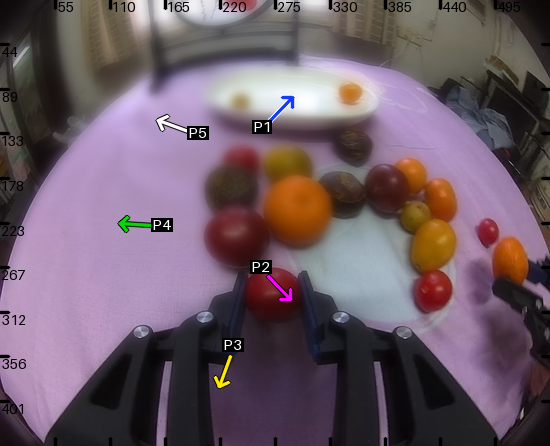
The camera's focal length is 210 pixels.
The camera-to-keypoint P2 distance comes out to 103 millimeters.
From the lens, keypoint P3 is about 94 millimeters away.
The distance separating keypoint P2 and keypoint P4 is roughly 163 millimeters.
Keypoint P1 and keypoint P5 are 212 millimeters apart.
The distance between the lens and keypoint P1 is 289 millimeters.
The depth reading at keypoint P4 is 158 millimeters.
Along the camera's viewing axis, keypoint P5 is 263 millimeters out.
